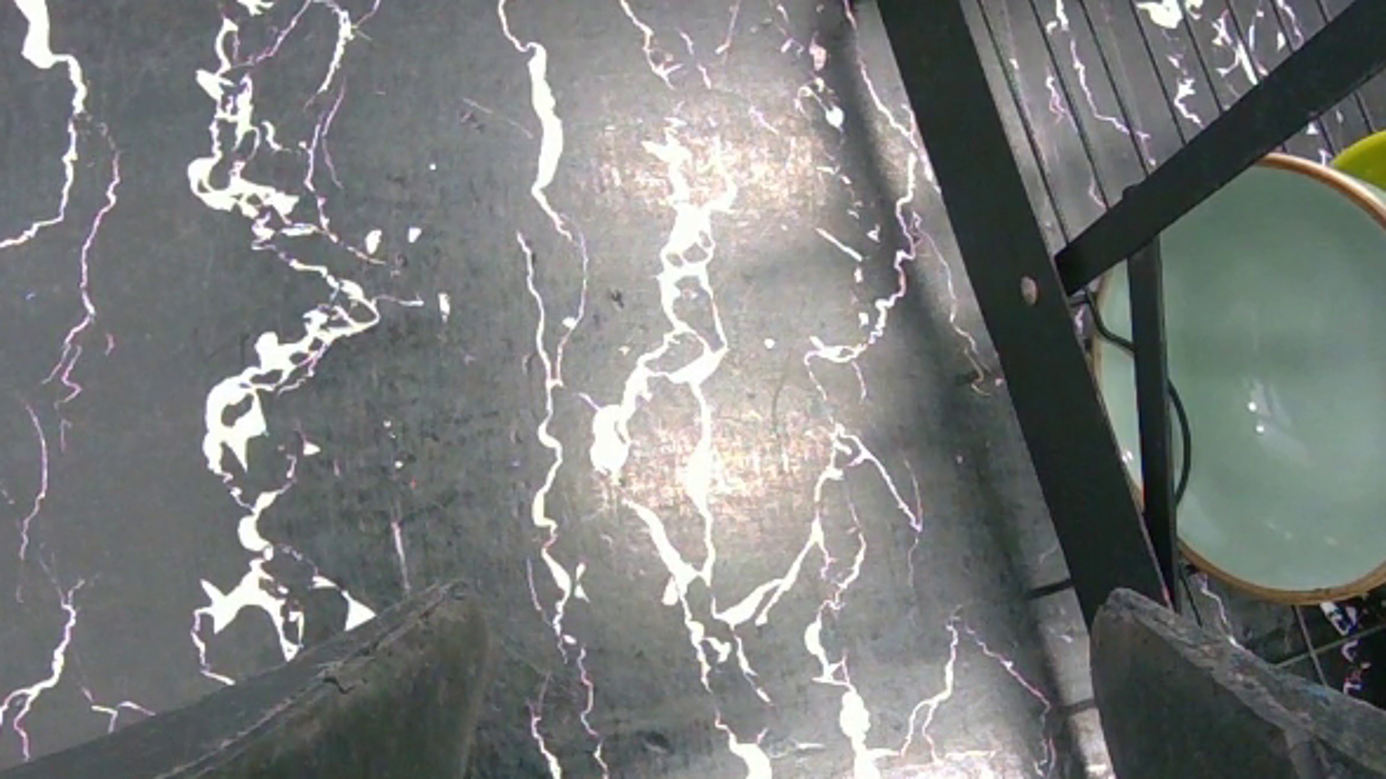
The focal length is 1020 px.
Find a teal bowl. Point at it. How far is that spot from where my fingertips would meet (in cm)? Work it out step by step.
Where the fingertips would meet: pixel (786, 606), depth ≈ 14.9 cm
Teal bowl: pixel (1323, 304), depth ≈ 25.8 cm
Ahead = object depth - fingertip depth = 25.8 - 14.9 = 10.9 cm
Right of the fingertips ≈ 13.5 cm
Down from the fingertips ≈ -6.4 cm
Distance = √(ahead² + right² + down²) = √(10.9² + 13.5² + (-6.4)²) = 18.5 cm
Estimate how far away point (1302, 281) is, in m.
0.262
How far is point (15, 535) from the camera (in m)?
0.274
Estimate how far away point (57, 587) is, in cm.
27.4
